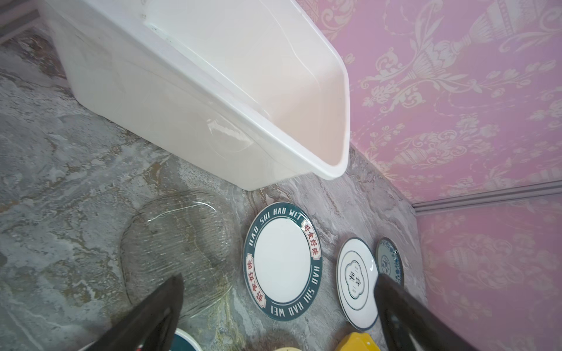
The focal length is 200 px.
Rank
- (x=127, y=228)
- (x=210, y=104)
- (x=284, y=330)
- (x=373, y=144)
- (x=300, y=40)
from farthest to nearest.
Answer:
(x=373, y=144) → (x=284, y=330) → (x=300, y=40) → (x=127, y=228) → (x=210, y=104)

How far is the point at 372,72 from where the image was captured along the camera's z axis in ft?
1.637

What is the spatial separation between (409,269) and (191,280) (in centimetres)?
71.9

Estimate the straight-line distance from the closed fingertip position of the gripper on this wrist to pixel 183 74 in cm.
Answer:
14.4

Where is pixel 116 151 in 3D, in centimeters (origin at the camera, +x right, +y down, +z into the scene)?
(-20.6, -2.4, 25.0)

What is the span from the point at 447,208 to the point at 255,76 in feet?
3.015

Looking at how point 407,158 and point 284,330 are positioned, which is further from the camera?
point 407,158

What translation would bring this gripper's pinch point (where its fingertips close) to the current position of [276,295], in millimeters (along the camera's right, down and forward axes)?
(-4, 140, 232)

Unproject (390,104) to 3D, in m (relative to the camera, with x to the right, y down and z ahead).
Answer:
(0.313, -0.177, 0.552)

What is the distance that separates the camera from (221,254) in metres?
0.294

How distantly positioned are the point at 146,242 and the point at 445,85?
0.679 m

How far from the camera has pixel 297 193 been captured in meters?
0.434

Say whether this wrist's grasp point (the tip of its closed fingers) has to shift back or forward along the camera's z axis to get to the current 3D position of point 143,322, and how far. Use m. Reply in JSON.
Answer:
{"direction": "back", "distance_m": 0.025}

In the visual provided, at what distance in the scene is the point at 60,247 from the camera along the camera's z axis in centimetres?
19.9

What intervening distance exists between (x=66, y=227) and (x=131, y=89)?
0.153 meters

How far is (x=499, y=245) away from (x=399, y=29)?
75.4cm

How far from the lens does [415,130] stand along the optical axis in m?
0.601

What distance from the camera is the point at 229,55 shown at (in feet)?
1.167

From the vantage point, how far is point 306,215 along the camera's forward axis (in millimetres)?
409

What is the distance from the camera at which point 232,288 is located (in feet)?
0.958

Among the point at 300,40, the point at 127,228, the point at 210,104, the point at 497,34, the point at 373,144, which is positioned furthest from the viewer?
the point at 373,144

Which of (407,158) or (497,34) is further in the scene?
(407,158)

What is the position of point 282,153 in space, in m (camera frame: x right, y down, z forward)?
(0.003, -0.018, 0.203)

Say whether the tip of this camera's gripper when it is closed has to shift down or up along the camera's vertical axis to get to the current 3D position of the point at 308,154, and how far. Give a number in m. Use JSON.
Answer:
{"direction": "up", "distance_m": 0.068}

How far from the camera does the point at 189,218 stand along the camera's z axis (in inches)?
11.05

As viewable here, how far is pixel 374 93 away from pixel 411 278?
57.7 cm

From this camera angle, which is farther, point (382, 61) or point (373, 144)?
point (373, 144)
